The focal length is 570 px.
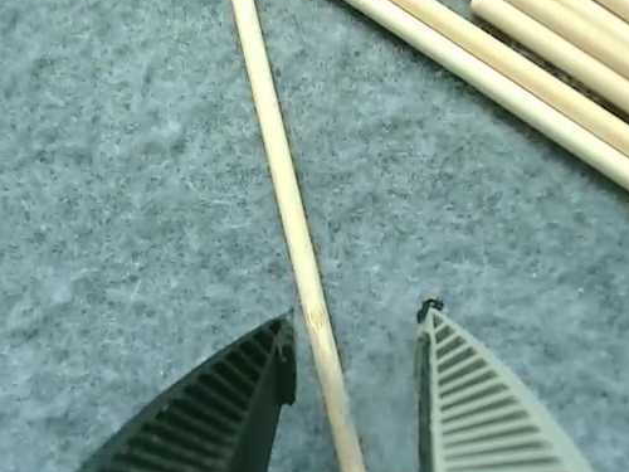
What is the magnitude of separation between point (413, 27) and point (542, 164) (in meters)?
0.044

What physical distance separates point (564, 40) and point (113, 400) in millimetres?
137

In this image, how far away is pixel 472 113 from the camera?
0.449 feet

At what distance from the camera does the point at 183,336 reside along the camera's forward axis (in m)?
0.141

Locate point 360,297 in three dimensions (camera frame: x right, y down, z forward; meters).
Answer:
(0.011, 0.015, 0.136)

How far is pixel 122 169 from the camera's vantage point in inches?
5.83

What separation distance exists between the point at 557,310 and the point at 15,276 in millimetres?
135

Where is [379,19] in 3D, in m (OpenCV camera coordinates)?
(0.016, -0.052, 0.138)

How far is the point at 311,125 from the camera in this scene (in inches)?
5.60

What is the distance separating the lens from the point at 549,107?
0.424 feet

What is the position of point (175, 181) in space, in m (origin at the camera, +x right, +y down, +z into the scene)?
(-0.036, -0.014, 0.146)

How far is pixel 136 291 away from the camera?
14.4 centimetres

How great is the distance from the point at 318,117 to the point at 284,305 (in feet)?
0.155

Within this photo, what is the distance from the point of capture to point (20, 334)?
0.148 m

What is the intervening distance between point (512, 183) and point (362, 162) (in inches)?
1.40

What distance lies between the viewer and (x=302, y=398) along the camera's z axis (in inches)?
5.34

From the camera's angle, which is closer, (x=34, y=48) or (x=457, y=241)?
(x=457, y=241)

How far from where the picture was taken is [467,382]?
0.331 ft

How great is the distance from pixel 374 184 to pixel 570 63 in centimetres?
5.1

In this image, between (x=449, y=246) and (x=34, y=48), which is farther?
(x=34, y=48)
